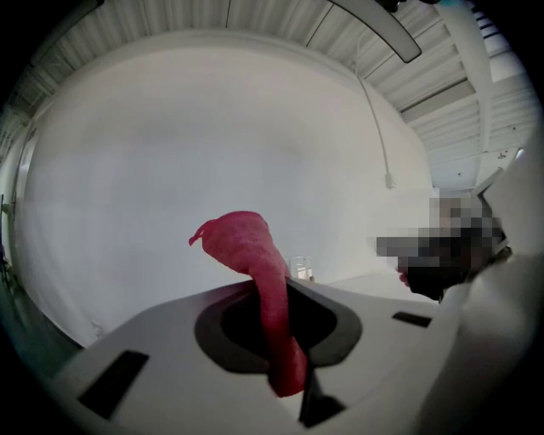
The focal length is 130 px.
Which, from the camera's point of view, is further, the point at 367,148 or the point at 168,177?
the point at 367,148

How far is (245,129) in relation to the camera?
401mm

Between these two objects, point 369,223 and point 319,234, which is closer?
point 319,234

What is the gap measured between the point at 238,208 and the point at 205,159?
0.195 meters

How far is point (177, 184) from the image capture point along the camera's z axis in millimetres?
336

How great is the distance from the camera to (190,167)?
1.144ft

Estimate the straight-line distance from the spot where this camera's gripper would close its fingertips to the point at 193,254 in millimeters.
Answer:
358

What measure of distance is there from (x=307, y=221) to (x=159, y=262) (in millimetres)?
533

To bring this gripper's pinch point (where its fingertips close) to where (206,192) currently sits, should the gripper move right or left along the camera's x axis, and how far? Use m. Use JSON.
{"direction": "left", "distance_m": 0.212}

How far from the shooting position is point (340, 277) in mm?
535

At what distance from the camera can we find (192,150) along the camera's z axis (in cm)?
34.8

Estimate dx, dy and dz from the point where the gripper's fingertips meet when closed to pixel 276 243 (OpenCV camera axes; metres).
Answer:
(0.005, 0.035, 0.333)

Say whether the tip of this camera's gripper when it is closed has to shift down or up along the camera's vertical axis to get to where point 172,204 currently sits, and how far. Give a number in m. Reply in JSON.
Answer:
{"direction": "up", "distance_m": 0.097}

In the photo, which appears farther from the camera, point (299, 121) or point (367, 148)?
point (367, 148)

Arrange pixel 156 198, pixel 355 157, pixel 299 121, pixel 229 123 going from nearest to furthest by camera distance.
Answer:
pixel 156 198
pixel 229 123
pixel 299 121
pixel 355 157

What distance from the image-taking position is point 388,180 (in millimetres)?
654

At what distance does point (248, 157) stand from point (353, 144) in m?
0.567

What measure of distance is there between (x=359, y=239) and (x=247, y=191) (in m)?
0.575

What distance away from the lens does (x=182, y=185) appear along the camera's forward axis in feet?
1.122

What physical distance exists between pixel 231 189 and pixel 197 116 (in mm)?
303

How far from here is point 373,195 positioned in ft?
1.997

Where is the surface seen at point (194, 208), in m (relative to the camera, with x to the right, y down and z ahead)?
(-0.241, -0.030, 0.356)

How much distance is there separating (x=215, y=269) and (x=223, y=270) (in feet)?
0.081

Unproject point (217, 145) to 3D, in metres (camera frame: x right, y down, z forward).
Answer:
(-0.185, -0.242, 0.373)

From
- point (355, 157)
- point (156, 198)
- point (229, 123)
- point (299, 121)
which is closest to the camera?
point (156, 198)

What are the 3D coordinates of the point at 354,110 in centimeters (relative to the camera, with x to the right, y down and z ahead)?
(51.2, -68.1, 58.5)

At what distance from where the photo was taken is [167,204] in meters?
0.327
